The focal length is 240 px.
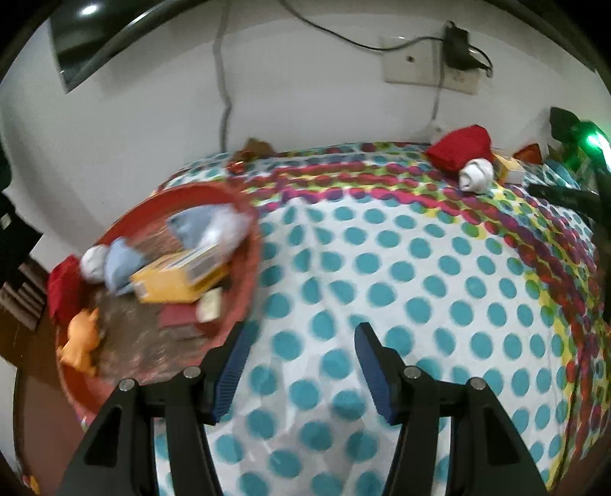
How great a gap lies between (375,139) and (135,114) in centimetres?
46.8

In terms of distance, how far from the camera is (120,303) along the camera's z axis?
0.768ft

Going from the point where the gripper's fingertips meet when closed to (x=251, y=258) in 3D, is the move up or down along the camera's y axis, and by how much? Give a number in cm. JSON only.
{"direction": "up", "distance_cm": 3.8}

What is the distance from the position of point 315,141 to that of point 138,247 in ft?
1.120

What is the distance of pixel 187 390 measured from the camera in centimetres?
6.3

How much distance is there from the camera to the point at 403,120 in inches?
12.41

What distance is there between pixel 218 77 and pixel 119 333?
399mm

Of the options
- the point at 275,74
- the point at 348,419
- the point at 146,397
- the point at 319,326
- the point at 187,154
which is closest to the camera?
the point at 146,397

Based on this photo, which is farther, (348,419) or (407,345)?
(407,345)

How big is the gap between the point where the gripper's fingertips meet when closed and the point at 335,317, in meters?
0.061

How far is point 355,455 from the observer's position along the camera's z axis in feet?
0.377

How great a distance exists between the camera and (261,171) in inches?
13.81

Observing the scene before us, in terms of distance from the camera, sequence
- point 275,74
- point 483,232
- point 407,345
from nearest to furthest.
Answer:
point 407,345 → point 483,232 → point 275,74

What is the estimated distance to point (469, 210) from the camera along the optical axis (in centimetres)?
23.2

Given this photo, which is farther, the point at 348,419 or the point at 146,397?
the point at 348,419

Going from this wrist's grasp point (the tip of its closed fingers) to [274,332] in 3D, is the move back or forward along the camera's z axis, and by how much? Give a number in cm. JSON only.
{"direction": "forward", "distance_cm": 5.3}

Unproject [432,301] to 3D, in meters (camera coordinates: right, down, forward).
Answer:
(0.112, 0.033, 0.177)

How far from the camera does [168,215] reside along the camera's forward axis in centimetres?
32.5

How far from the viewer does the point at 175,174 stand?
0.364 metres

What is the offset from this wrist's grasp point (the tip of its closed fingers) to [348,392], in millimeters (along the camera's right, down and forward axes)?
(34, 56, 15)

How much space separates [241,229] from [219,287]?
0.189 ft

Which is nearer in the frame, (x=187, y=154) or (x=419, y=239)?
(x=419, y=239)

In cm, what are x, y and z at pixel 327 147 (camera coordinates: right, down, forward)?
(4.5, -19.7, 36.5)

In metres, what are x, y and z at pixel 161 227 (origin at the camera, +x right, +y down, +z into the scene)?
(-0.214, -0.054, 0.311)

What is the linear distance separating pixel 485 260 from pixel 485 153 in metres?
0.178

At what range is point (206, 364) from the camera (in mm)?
79

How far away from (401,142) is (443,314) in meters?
0.315
